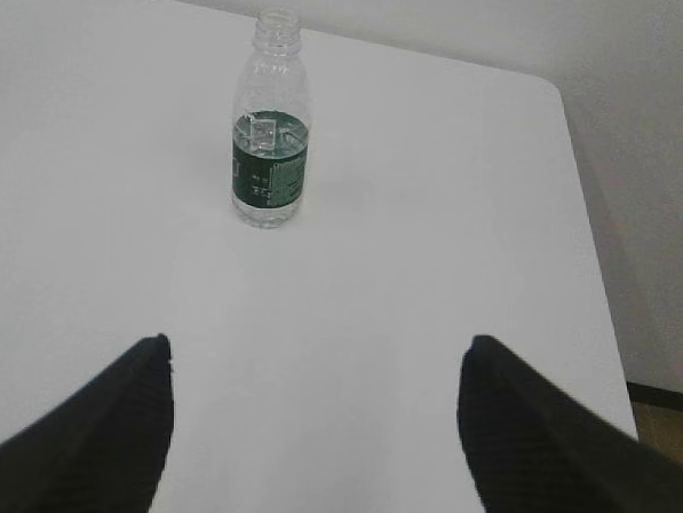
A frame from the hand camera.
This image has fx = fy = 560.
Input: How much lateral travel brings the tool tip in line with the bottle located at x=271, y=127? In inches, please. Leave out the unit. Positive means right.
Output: -1.0
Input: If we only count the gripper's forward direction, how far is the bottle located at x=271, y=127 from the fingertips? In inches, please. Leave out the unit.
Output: 11.8
